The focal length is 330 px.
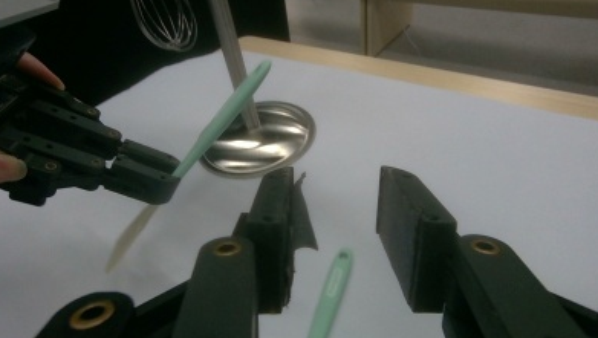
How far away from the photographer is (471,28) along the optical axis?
2.061 metres

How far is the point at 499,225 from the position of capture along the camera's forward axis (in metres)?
0.277

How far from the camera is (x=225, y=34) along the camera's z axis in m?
0.321

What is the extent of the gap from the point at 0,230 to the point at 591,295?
1.729ft

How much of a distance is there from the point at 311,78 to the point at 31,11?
36.5 cm

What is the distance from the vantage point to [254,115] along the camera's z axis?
392mm

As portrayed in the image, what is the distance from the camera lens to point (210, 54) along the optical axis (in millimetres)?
602

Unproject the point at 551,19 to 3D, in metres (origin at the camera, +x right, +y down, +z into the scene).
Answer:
(1.565, -0.930, 2.015)

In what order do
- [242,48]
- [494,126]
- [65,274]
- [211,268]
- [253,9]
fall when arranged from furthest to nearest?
[253,9], [242,48], [494,126], [65,274], [211,268]

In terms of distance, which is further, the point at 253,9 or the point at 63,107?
the point at 253,9

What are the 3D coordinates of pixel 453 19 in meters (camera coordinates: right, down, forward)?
(1.031, -1.000, 2.187)

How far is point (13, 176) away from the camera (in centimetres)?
16.3

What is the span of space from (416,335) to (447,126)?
0.243 m

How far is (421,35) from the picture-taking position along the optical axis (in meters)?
2.073

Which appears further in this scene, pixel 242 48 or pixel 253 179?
pixel 242 48

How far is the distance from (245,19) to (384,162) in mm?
1062

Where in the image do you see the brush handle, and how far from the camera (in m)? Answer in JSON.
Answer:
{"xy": [328, 302], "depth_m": 0.245}

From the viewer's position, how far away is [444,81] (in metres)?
0.479
